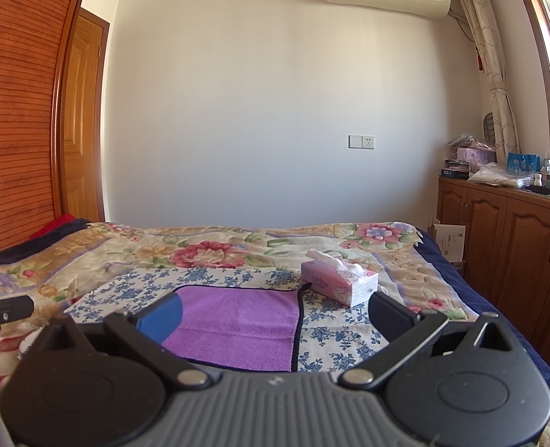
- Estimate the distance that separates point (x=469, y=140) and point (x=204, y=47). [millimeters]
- roughly 1839 mm
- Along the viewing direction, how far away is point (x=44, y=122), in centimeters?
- roughly 79.8 cm
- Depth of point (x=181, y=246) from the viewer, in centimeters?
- roughly 97.8 cm
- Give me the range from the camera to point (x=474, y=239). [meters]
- roughly 1.256 m
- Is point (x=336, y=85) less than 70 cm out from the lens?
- no
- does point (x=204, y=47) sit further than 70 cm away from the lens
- yes
